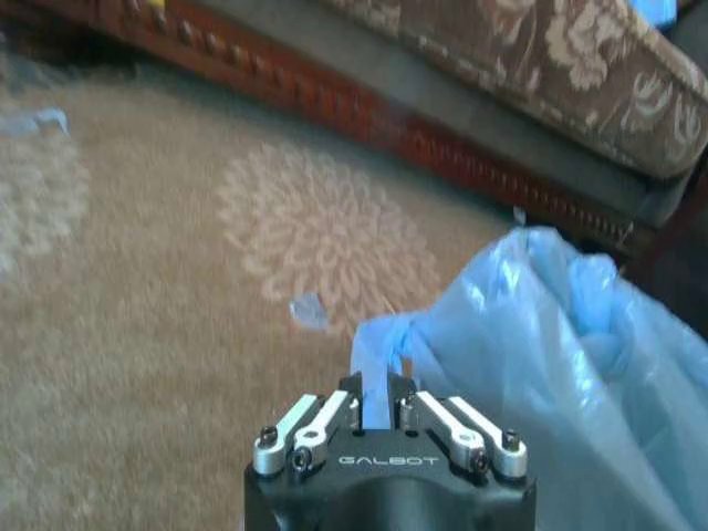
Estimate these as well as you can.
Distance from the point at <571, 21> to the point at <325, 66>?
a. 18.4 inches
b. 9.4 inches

a. 18.4 inches

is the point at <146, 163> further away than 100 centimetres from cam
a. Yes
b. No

b. No

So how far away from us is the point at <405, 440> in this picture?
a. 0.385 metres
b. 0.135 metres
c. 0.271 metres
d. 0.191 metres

b. 0.135 metres

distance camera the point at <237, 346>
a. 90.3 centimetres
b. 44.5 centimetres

b. 44.5 centimetres

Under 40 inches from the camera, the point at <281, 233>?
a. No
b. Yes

b. Yes

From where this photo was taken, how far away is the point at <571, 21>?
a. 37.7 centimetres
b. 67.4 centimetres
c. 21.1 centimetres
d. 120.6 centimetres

b. 67.4 centimetres

